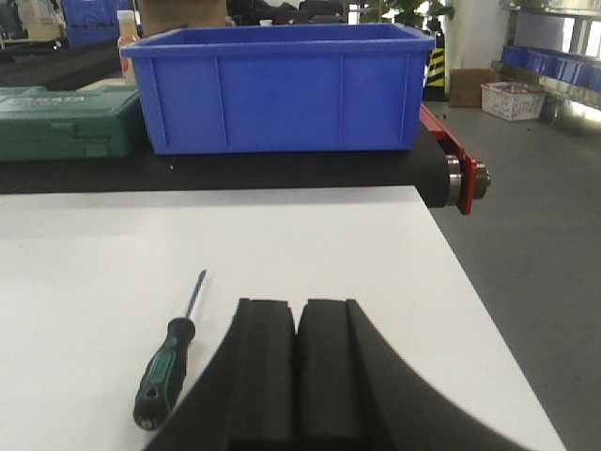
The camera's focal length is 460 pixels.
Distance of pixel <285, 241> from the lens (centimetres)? 60 centimetres
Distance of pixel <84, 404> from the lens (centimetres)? 36 centimetres
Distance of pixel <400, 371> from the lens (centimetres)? 9 centimetres
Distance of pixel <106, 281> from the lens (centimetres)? 52 centimetres
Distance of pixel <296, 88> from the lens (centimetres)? 73 centimetres
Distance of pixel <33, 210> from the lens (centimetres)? 70 centimetres
